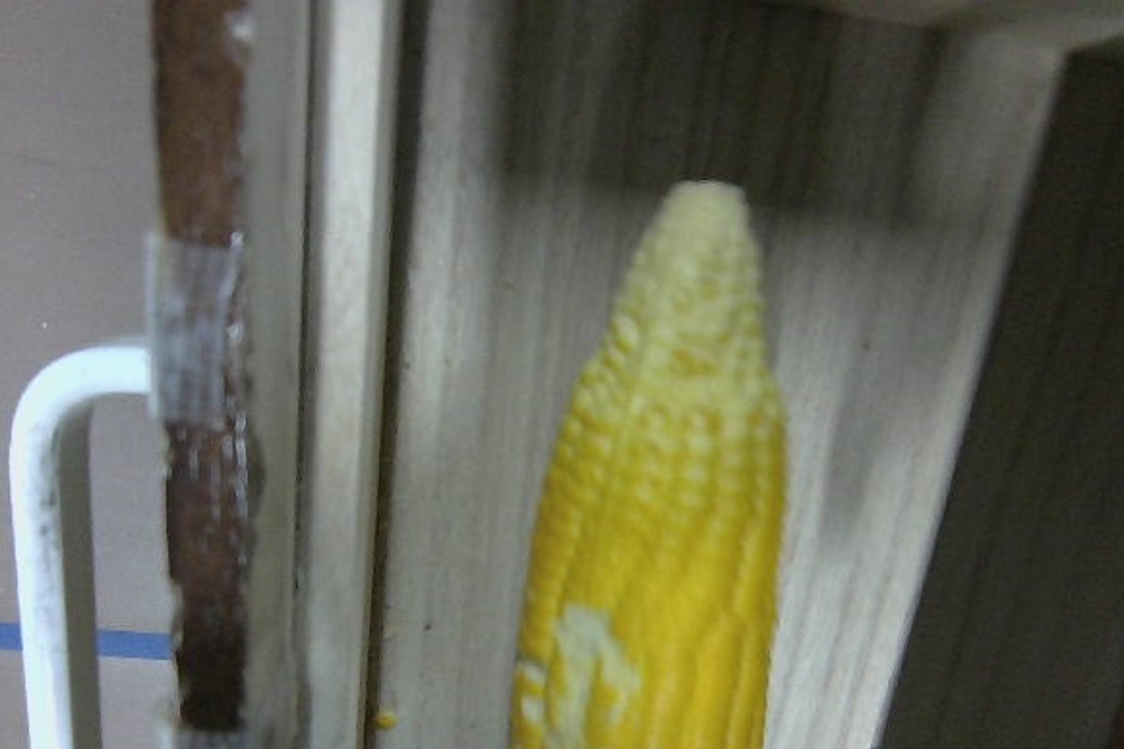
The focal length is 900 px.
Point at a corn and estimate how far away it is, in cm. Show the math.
Position in the image: (647, 628)
Edge pixels: (532, 548), (775, 572)
Span in the image = sqrt((775 - 532)**2 + (572 - 548)**2) = 244 px
Physical span ~ 3.9 cm
Distance = focal length * physical span / span in the image = 900 * 3.9 / 244 = 14.4 cm
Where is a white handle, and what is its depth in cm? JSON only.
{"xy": [51, 498], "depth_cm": 14.0}
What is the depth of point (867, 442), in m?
0.193
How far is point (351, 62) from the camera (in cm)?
12.1
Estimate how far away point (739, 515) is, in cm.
13.8
